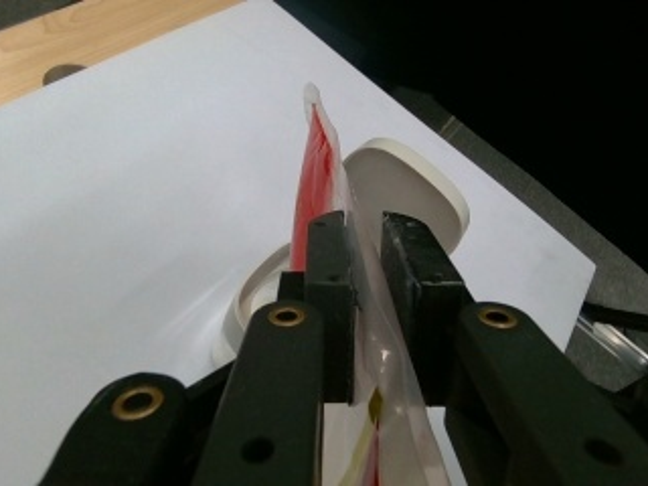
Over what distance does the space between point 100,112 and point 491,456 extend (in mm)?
405

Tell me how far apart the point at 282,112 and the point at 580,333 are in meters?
1.320

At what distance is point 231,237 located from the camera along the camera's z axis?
0.361m

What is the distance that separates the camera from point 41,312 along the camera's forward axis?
0.288 metres

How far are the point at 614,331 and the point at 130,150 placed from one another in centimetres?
149.7

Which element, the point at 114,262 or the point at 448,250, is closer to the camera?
the point at 448,250

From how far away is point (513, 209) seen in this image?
0.484 meters

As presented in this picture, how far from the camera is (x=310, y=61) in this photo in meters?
0.493

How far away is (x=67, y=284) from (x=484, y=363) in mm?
312

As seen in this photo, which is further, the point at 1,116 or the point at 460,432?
the point at 1,116

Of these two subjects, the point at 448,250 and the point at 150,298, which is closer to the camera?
the point at 448,250

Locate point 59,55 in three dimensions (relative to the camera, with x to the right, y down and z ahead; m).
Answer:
(-0.251, -0.178, 0.412)

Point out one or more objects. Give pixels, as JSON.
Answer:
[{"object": "sachet", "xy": [320, 191]}]

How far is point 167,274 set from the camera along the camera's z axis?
329 mm

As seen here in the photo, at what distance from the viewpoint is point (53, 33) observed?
0.423 meters

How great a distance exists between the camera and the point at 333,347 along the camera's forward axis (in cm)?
8.1

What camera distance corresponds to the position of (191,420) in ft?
0.205

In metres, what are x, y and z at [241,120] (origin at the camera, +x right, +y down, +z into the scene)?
(-0.079, -0.118, 0.422)
